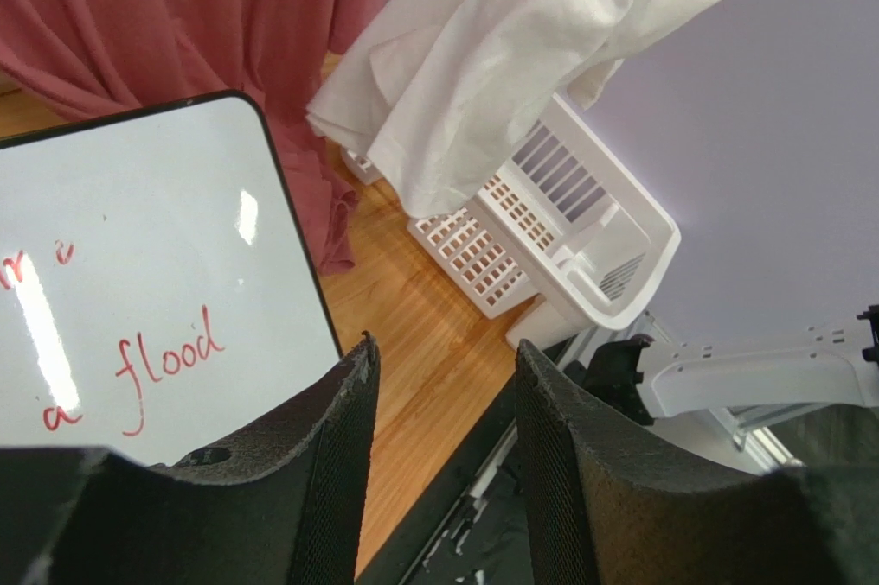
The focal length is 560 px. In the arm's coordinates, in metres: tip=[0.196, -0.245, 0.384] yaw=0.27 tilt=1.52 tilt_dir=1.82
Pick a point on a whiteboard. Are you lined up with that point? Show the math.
Whiteboard: pixel (109, 320)
Spot straight below the gripper: (192, 566)
Error right in the picture: about -0.101 m
Error up in the picture: about 0.107 m
Picture right, in the arm's axes = (cos(yaw), sin(yaw)) = (cos(0.27), sin(0.27)) = (0.964, 0.267)
Picture up, in the arm's axes = (-sin(yaw), cos(yaw)) = (-0.267, 0.964)
Move = error right * picture right + error up * picture up = -0.101 * (0.964, 0.267) + 0.107 * (-0.267, 0.964) = (-0.126, 0.076) m
Goal = tip + move = (0.196, -0.245) + (-0.126, 0.076) = (0.070, -0.169) m
Length of the move = sqrt((-0.126)^2 + 0.076^2) = 0.147 m
Lined up (within 0.02 m)? 0.147 >= 0.02, so no
